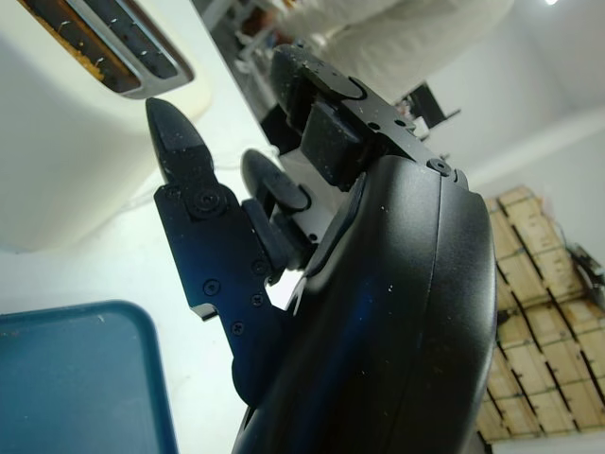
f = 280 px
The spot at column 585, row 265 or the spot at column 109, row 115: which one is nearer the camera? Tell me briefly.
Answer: The closer one is the spot at column 109, row 115.
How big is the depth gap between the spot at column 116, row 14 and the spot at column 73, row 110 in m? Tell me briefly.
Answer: It's 0.054 m farther away.
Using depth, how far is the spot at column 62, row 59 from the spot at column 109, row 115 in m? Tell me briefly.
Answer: About 0.027 m.
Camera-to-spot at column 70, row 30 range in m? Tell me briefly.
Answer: Approximately 0.154 m.
